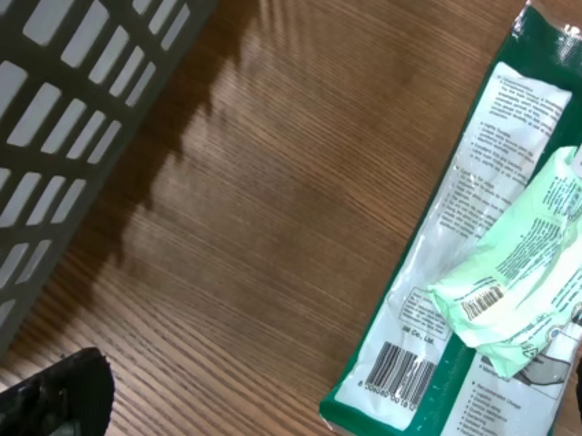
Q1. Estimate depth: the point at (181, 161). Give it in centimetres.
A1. 29.9 centimetres.

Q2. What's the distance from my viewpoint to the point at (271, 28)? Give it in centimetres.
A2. 29.8 centimetres.

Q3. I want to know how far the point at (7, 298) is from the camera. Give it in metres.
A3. 0.267 metres.

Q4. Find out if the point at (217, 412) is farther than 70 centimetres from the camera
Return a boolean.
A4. False

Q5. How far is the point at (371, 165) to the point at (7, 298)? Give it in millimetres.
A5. 224 millimetres.

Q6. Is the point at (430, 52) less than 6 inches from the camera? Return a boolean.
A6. False

